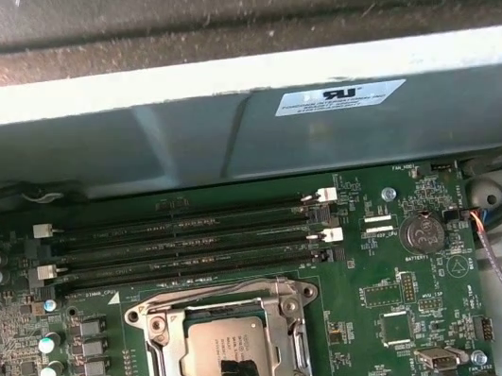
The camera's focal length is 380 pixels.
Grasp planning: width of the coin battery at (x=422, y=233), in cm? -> 2.3 centimetres
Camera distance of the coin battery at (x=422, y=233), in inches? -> 7.8 inches
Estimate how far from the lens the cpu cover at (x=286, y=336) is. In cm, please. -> 19.2 centimetres
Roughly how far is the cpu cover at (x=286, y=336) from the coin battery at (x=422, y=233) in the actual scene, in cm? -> 9.1 centimetres
